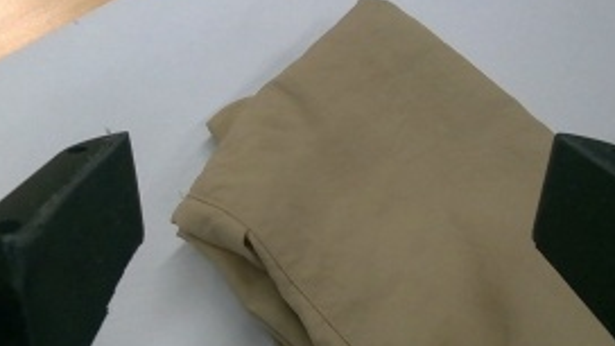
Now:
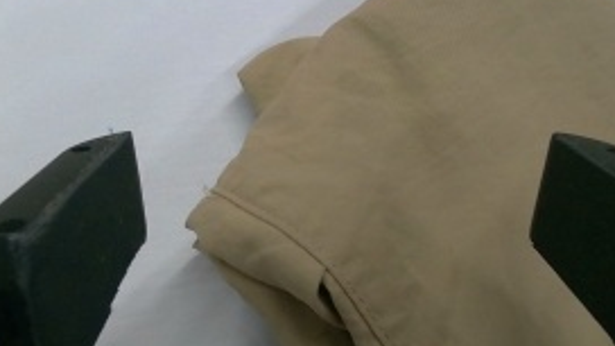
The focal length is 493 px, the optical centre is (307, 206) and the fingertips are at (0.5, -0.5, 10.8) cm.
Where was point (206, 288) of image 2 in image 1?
[187, 267]
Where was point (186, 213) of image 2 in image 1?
[171, 213]
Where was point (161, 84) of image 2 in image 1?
[156, 133]
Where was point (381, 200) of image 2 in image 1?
[289, 192]
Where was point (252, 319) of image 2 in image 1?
[219, 287]
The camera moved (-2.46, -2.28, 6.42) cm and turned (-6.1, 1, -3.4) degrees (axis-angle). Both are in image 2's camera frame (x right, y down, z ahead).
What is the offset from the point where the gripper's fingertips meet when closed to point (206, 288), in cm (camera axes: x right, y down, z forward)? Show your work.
Same point in image 1: (187, 267)
Lens distortion: small
Without the rotation = (187, 267) rotated by (6.1, -1, 3.4) degrees = (177, 207)
Shift in y = 207 − 288 = -81 px
Pixels from centre = 207 − 206 = 1 px
Depth = (focal length × move down − pixels from centre × move ahead) / shift = (493 × (-2.28) − 1 × 6.42) / (-81) = (-1124.04 − 6.42) / (-81) = -1130.46 / (-81) = 14.0 cm
Right of the camera = (x − centre x) × depth / focal length = (206 − 307) × 14.0 / 493 = -2.9 cm
Down from the camera = (y − centre y) × depth / focal length = (288 − 206) × 14.0 / 493 = 2.3 cm
From the fingertips = (right, down, depth) − fingertips = (-2.9, 2.3, 14.0) − (0.5, -0.5, 10.8) = (-3.4, 2.8, 3.2) cm
Would closing now pinch that exact spot? no
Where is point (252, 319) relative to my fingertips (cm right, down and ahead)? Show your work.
Same point in image 1: (219, 287)
Lens distortion: small
Without the rotation = (219, 287) rotated by (6.1, -1, 3.4) degrees = (208, 228)
Shift in y = 228 − 319 = -91 px
Pixels from centre = 228 − 206 = 22 px
Depth = (focal length × move down − pixels from centre × move ahead) / shift = (493 × (-2.28) − 22 × 6.42) / (-91) = (-1124.04 − 141.24) / (-91) = -1265.28 / (-91) = 13.9 cm
Right of the camera = (x − centre x) × depth / focal length = (252 − 307) × 13.9 / 493 = -1.6 cm
Down from the camera = (y − centre y) × depth / focal length = (319 − 206) × 13.9 / 493 = 3.2 cm
From the fingertips = (right, down, depth) − fingertips = (-1.6, 3.2, 13.9) − (0.5, -0.5, 10.8) = (-2.1, 3.7, 3.1) cm
Would closing now pinch that exact spot? no
